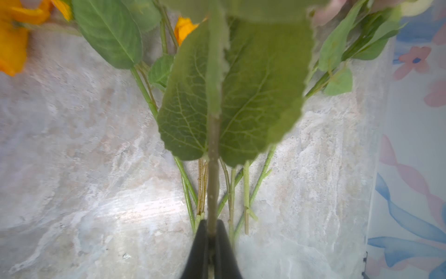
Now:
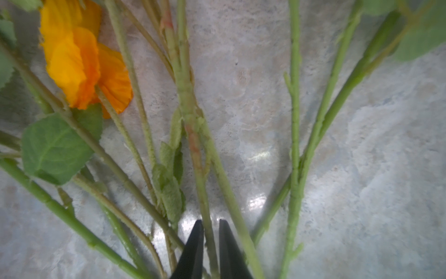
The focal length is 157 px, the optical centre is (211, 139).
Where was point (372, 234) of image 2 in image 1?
[300, 176]
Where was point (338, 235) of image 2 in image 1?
[286, 173]
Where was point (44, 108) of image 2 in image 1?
[163, 49]
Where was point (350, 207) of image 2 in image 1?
[294, 159]
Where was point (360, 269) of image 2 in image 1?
[291, 195]
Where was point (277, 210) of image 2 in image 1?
[262, 151]
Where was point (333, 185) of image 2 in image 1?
[290, 145]
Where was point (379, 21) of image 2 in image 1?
[322, 75]
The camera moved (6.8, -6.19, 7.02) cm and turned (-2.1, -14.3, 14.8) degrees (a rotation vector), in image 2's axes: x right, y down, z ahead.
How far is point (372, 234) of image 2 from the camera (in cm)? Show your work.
In image 1: (300, 176)
Lens distortion: small, but non-square pixels can throw off triangulation
Estimated depth ≈ 11.2 cm
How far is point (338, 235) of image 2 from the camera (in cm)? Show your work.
In image 1: (286, 173)
Lens distortion: small, but non-square pixels can throw off triangulation
Estimated depth ≈ 11.2 cm
